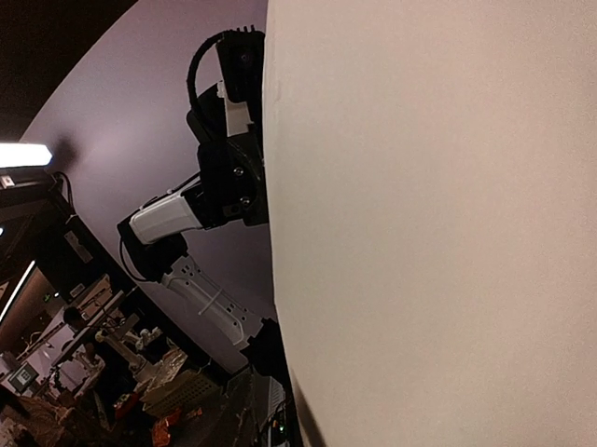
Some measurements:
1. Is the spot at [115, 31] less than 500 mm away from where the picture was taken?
no
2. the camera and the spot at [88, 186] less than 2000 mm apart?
yes
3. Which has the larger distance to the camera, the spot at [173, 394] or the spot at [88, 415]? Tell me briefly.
The spot at [88, 415] is further away.
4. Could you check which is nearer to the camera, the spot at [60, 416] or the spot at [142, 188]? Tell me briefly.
The spot at [142, 188], it seems.
